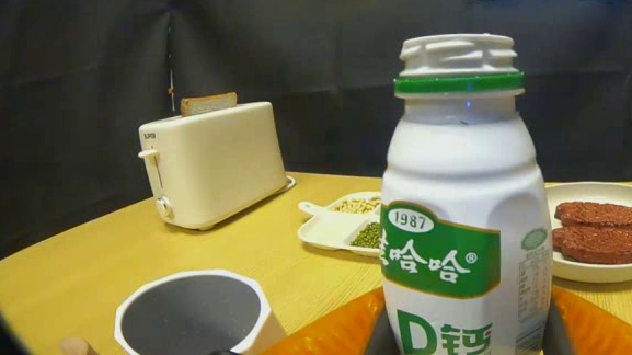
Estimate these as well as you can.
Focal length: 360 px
In the actual world, the white bottle at column 463, row 233 is how far from the surface at column 322, row 49? Round it. Write numbers in words.
Answer: Eighty-four centimetres.
Give the depth of the surface at column 482, row 19 relative to the camera. Round it. Write numbers in words.
Answer: Sixty-one centimetres.
What's the distance from my viewpoint to the white bottle at column 463, row 233? Round it. Write numbers in words.
Answer: Nine centimetres.
The surface at column 348, row 118 — depth? Round it. Write numbers in words.
Answer: Eighty-five centimetres.
How far off is the surface at column 348, row 118 from the surface at column 482, row 19? Round it. Write numbers in words.
Answer: Forty centimetres.
